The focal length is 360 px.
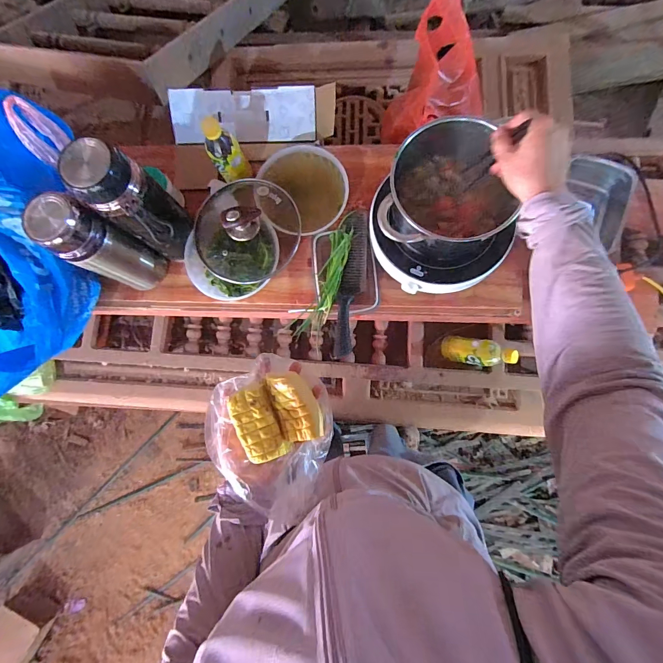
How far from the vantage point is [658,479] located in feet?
0.76

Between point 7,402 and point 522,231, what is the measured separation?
1334 millimetres

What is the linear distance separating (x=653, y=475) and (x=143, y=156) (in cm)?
90.3

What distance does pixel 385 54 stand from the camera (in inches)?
40.56

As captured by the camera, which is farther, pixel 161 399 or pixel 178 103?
pixel 161 399

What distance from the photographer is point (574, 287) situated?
13.79 inches

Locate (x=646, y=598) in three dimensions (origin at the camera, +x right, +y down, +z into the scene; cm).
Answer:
(15.3, 13.0, 17.4)

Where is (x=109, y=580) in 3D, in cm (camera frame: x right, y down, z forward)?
(-84.7, 94.8, 136.3)

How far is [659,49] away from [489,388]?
4.930 feet

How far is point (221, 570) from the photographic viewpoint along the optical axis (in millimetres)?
405

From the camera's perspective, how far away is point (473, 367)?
2.913ft

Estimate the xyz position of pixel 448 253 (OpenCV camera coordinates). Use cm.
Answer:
(20.9, -13.9, 63.9)

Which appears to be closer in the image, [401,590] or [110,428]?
[401,590]

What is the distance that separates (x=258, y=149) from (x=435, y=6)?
1.661 ft

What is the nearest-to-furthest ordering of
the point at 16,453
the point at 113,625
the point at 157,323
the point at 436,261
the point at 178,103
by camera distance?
the point at 436,261 → the point at 178,103 → the point at 157,323 → the point at 113,625 → the point at 16,453

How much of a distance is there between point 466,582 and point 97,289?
801 mm

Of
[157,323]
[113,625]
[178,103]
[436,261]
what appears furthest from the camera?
[113,625]

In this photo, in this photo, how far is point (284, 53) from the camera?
41.69 inches

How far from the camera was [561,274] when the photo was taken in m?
0.36

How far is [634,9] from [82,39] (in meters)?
1.89

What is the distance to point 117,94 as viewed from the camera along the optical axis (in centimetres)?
105.9

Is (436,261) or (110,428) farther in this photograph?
(110,428)

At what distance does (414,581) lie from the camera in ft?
0.79
